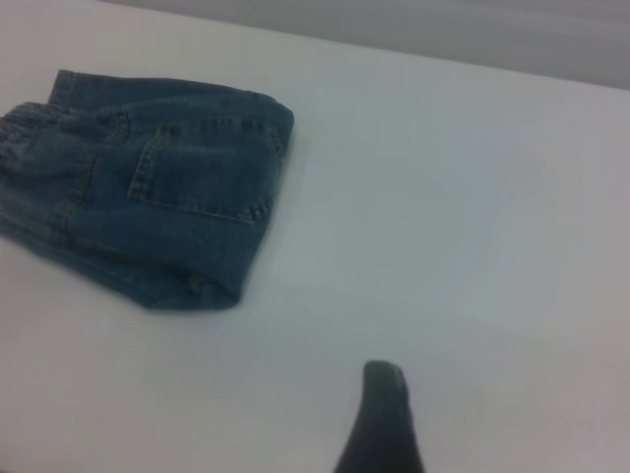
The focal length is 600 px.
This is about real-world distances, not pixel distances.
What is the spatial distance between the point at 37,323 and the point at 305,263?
22.2 centimetres

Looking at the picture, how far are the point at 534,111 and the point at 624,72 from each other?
7.91 inches

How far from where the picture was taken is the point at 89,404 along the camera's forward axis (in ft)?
1.446

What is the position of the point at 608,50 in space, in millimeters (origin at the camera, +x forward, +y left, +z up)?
(760, -377, 241)

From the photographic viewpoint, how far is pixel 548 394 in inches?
17.93

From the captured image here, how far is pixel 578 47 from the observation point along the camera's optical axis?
768 millimetres

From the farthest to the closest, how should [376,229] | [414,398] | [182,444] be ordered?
[376,229], [182,444], [414,398]

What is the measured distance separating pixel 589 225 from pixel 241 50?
44.6 cm

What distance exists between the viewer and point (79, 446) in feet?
1.385

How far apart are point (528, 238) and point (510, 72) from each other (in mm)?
257

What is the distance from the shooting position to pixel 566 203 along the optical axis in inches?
22.76

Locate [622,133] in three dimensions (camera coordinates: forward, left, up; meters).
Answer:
(0.644, -0.334, 0.116)

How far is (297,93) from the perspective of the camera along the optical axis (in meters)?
0.686

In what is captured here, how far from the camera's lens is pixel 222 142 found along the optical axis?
568 mm

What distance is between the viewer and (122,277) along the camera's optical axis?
0.503m

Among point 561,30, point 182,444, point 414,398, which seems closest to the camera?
point 414,398

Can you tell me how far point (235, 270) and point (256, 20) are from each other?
0.476 m

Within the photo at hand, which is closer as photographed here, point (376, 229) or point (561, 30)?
point (376, 229)

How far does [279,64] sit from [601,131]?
0.370 m

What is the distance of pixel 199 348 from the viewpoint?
469 millimetres

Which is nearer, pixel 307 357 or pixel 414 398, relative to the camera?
pixel 414 398

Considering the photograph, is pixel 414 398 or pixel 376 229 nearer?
pixel 414 398

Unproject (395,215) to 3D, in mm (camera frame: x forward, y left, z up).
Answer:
(564, -81, 25)
